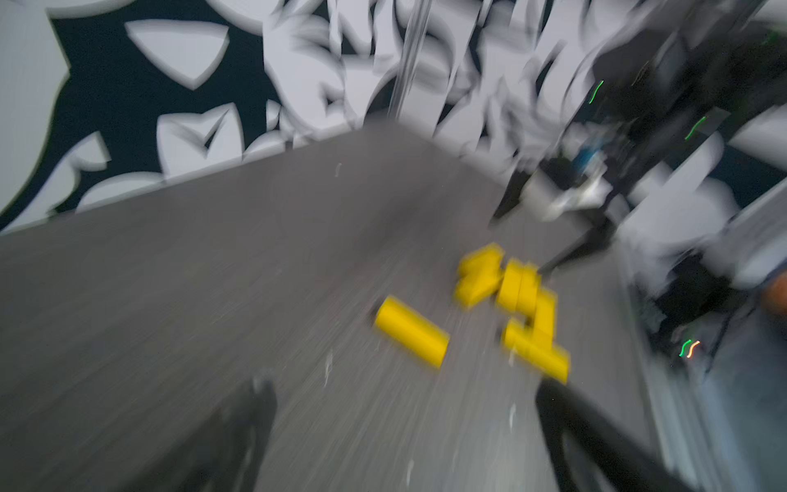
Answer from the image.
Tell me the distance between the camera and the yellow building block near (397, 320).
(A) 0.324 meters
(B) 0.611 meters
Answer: A
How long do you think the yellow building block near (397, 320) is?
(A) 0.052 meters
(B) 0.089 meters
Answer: B
